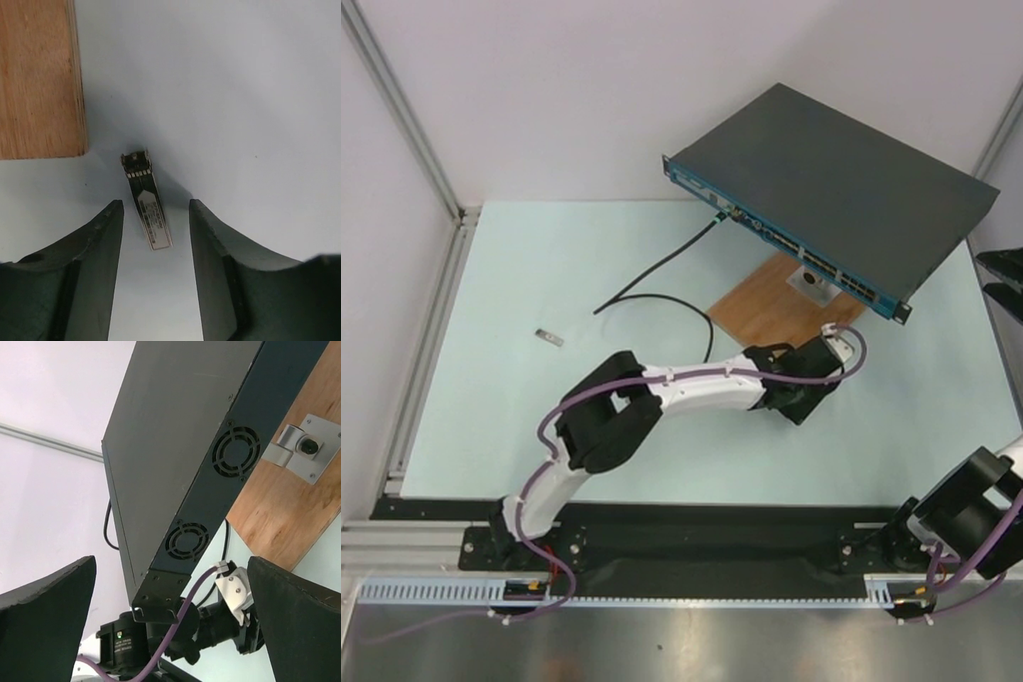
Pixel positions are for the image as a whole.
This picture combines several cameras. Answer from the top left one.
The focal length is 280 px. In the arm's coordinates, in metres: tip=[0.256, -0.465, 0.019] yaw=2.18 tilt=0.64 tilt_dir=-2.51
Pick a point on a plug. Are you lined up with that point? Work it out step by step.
Plug: pixel (146, 200)
Where the gripper would land if lowered straight down: (155, 205)
Gap right in the picture ≈ -0.005 m
Gap up in the picture ≈ 0.003 m
Picture right, in the arm's axes = (cos(yaw), sin(yaw)) = (cos(2.18), sin(2.18)) = (-0.572, 0.820)
Picture up, in the arm's axes = (-sin(yaw), cos(yaw)) = (-0.820, -0.572)
Move = gap right · picture right + gap up · picture up = -0.005 · (-0.572, 0.820) + 0.003 · (-0.820, -0.572) = (0.000, -0.006) m
Target = tip + move = (0.256, -0.465) + (0.000, -0.006) = (0.256, -0.471) m
Length of the move = √(0.000² + (-0.006)²) = 0.006 m
Lined up (within 0.02 m)? 0.006 < 0.02, so yes
